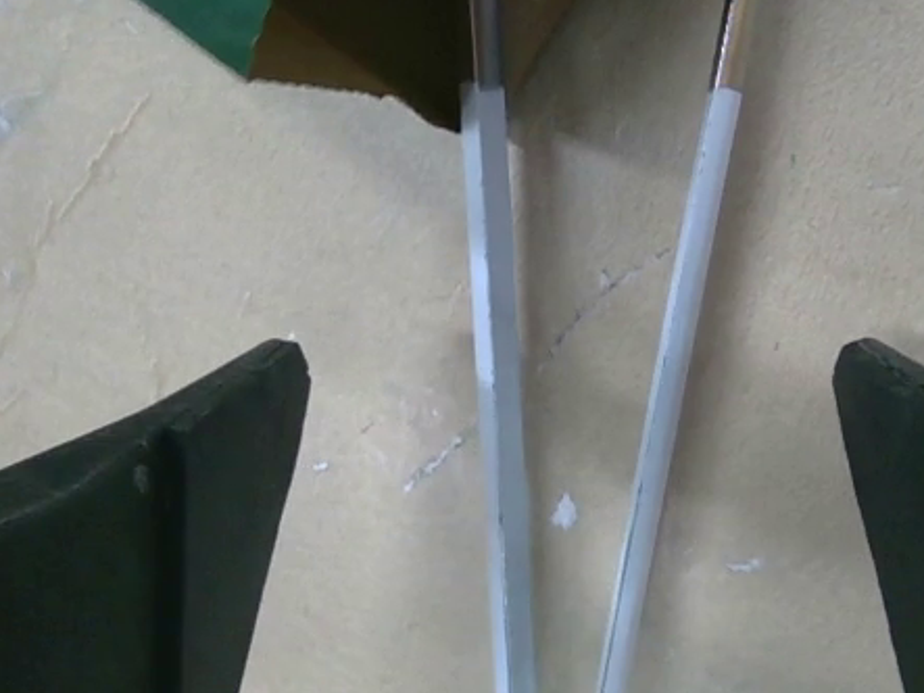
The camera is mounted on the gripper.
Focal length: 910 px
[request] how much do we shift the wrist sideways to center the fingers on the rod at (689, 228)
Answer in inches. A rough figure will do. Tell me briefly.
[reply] Should be 1 in to the right.
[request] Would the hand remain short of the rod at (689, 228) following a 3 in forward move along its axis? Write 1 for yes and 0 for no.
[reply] 0
